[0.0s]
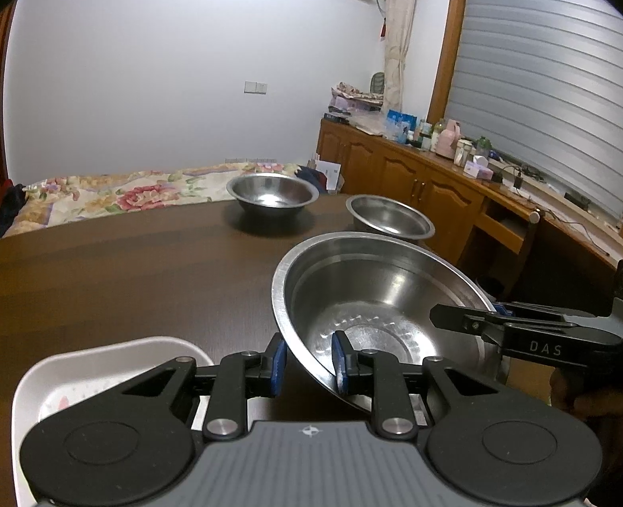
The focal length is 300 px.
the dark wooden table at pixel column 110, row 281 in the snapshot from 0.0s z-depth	25.1 centimeters
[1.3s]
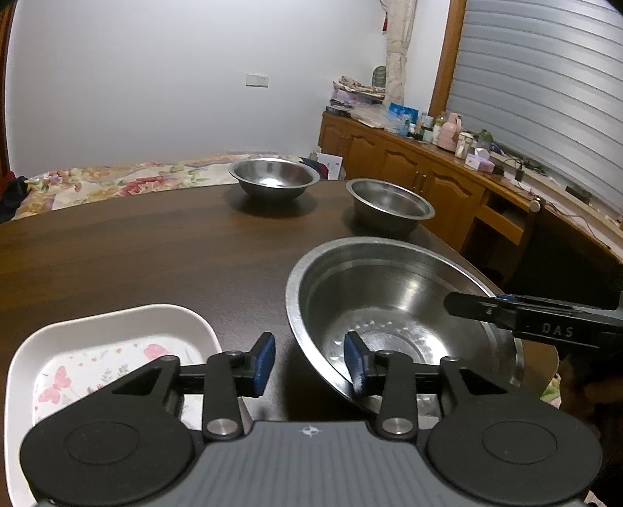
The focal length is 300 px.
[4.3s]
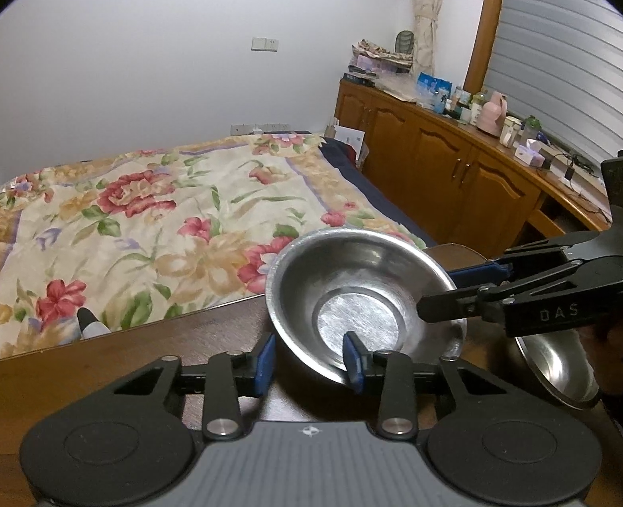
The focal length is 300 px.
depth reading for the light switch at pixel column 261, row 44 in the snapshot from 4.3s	148.1 centimeters
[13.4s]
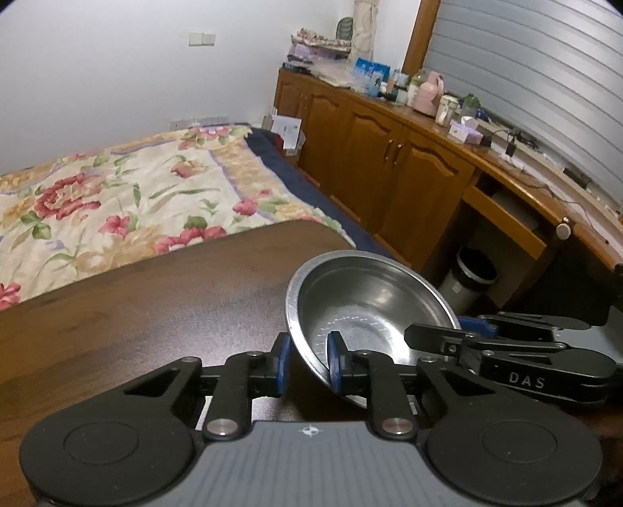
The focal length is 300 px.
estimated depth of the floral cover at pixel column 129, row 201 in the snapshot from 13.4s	73.2 centimeters
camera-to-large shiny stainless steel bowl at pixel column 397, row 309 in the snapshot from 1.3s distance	23.5 centimeters
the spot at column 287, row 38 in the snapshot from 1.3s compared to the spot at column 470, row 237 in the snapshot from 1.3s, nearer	the spot at column 470, row 237 in the snapshot from 1.3s
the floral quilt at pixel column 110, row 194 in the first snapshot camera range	101.8 centimeters
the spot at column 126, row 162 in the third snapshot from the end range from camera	173.2 centimeters
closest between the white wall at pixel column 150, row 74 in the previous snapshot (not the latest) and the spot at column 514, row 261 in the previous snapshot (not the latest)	the spot at column 514, row 261 in the previous snapshot (not the latest)
